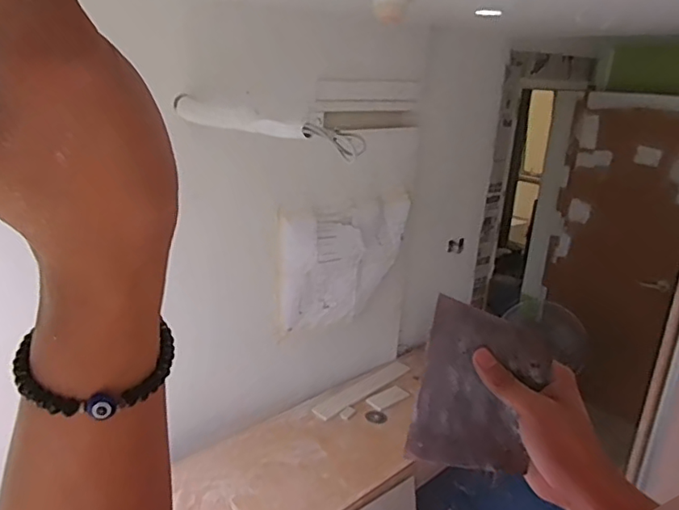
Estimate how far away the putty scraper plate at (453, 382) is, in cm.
46.4
